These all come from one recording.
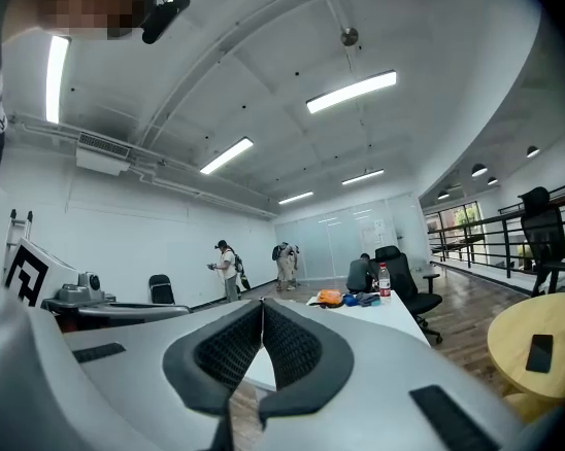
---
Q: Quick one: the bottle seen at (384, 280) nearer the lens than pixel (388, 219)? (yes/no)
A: Yes.
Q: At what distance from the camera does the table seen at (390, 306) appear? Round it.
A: 0.7 m.
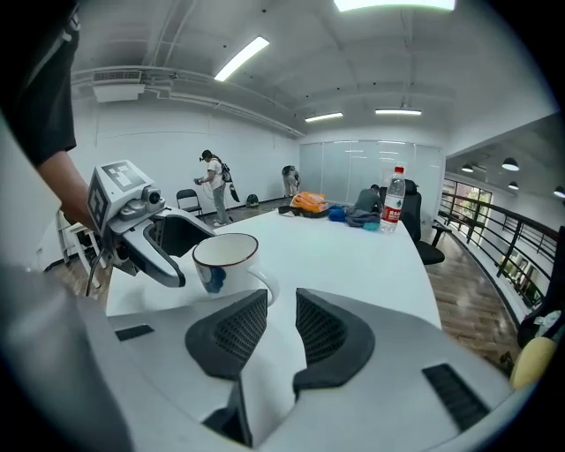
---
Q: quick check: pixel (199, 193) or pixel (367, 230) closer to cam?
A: Pixel (367, 230).
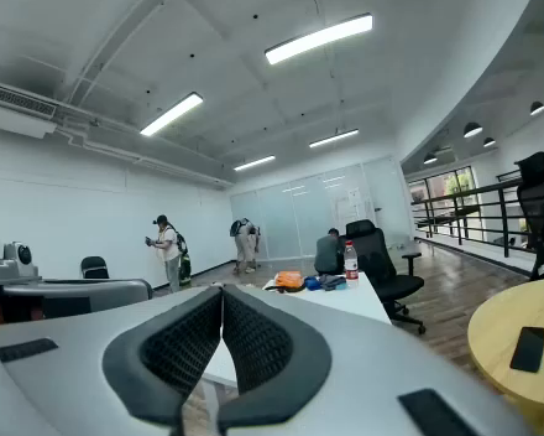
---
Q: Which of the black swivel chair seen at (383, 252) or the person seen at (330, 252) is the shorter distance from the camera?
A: The black swivel chair.
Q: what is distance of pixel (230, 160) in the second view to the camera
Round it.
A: 3.7 m.
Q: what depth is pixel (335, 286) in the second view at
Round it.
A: 0.2 m.
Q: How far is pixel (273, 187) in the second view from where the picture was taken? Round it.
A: 5.2 m.
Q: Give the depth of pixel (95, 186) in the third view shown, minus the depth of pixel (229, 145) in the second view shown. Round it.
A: -0.9 m.
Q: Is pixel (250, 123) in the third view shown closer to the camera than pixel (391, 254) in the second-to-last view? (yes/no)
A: No.
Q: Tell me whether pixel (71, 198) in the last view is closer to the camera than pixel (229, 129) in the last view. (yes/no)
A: Yes.
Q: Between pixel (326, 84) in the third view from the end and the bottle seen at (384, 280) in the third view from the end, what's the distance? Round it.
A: 3.2 m.
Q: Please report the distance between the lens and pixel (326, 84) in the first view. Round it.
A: 2.2 m.
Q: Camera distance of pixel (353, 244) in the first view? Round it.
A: 5.3 m.
